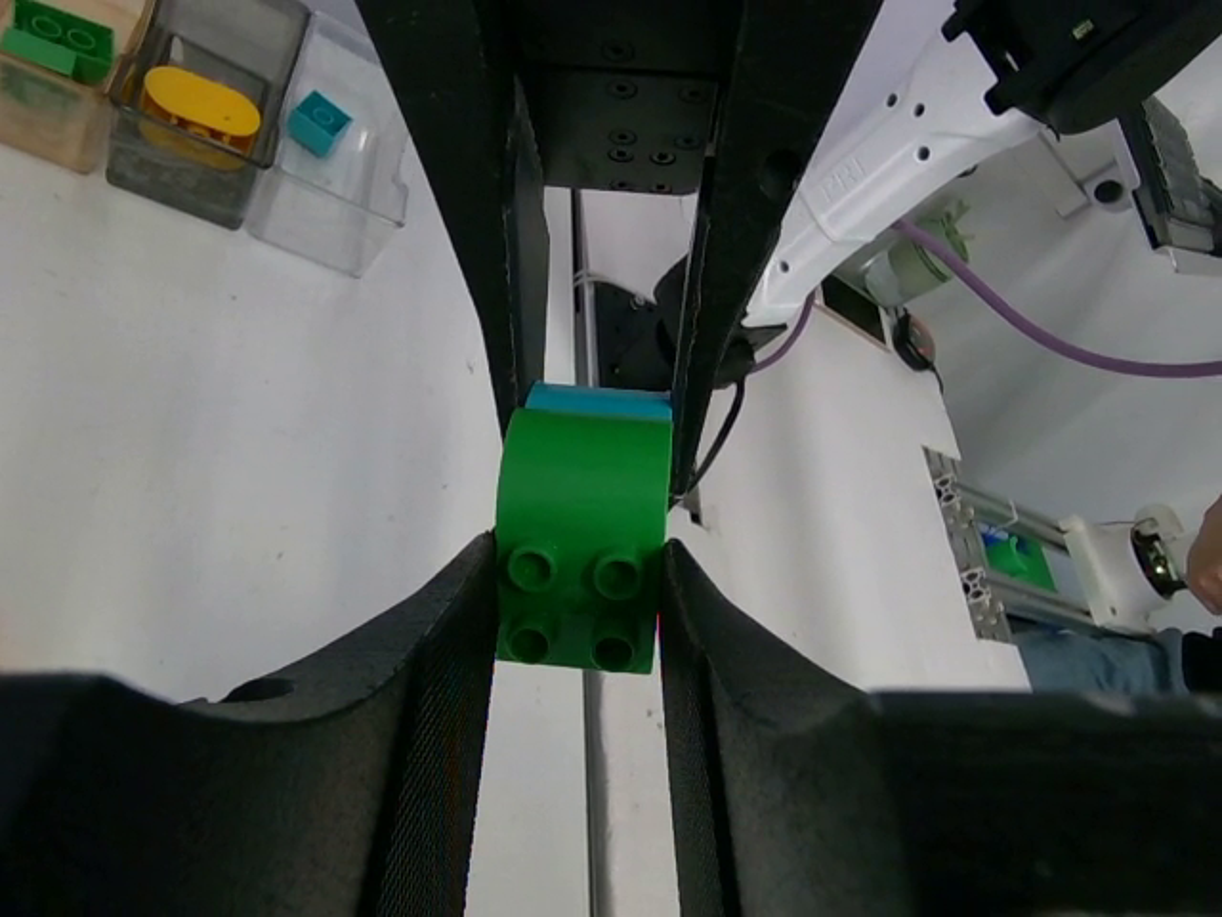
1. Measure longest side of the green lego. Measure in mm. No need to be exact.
59
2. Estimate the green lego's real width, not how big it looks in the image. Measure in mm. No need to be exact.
31
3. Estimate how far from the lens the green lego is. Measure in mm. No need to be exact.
137
